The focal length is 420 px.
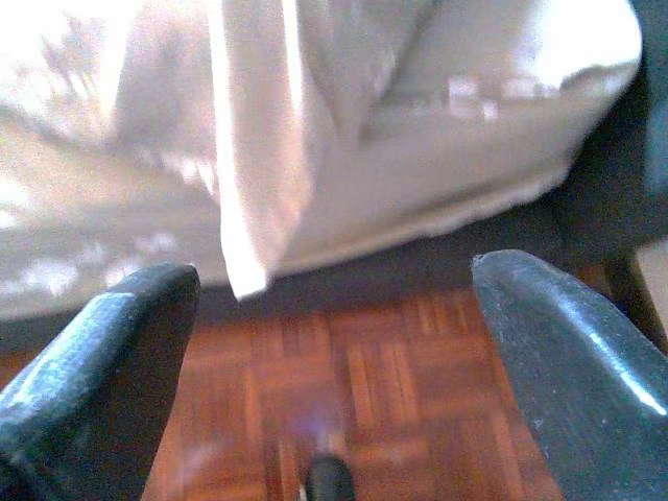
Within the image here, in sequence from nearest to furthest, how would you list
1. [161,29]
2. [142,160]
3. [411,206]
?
[161,29], [142,160], [411,206]

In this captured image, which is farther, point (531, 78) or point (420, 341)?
point (420, 341)

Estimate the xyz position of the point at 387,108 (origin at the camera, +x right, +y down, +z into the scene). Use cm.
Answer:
(3.8, -10.3, 31.2)

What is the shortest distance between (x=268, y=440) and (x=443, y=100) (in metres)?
0.58

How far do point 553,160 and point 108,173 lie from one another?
39.0 centimetres

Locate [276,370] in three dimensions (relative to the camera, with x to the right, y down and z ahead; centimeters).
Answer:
(-10.0, 20.3, 69.9)

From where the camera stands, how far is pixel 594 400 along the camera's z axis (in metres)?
0.06

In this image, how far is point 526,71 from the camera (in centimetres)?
31.8

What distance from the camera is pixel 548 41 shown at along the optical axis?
320 millimetres

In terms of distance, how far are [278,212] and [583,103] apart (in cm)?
26.2

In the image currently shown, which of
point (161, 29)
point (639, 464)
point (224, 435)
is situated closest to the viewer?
point (639, 464)

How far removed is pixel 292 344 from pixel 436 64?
51.6cm

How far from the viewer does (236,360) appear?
27.78 inches

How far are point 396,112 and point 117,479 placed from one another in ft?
0.97

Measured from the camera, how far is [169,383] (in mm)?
83

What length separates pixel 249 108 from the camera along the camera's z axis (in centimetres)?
22.3

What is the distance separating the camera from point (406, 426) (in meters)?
0.67

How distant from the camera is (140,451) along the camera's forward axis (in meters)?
0.07

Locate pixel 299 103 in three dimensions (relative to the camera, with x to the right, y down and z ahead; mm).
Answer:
(-21, -79, 233)

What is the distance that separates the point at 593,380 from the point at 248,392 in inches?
27.25

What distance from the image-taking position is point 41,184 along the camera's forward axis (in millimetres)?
328

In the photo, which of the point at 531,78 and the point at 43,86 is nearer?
the point at 43,86

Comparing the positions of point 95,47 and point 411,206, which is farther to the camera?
point 411,206
